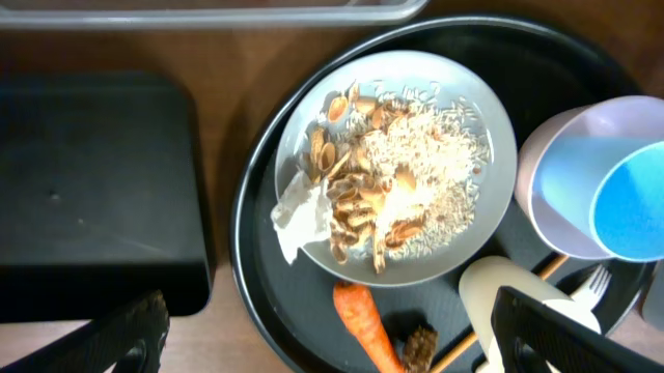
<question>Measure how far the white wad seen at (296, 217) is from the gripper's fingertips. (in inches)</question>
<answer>From the end effector fingertips to the white wad seen at (296, 217) it is 5.6 inches.</answer>
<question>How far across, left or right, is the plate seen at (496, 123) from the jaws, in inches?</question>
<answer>For the fingers to line up with the plate seen at (496, 123), the hand should shift 4.9 inches to the right.</answer>
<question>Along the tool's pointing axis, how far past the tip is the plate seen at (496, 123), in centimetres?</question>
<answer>Along the gripper's pointing direction, the plate seen at (496, 123) lies ahead of the fingertips by 17.9 centimetres.</answer>
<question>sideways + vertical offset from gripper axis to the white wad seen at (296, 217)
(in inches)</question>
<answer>The in-plane displacement from the gripper axis to the white wad seen at (296, 217) amounts to 1.0 inches to the left and 2.0 inches down.</answer>
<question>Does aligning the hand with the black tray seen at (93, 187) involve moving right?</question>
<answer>No.</answer>
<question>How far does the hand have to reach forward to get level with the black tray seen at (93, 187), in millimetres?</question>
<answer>Projected onto the approach axis, the distance from the fingertips to the black tray seen at (93, 187) comes to 177 millimetres.</answer>
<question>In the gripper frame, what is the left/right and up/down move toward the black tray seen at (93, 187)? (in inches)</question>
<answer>To center the black tray seen at (93, 187) on the tool axis, the gripper moves 7.8 inches to the left and 1.9 inches down.</answer>
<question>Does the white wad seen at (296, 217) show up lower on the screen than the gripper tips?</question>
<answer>No.</answer>
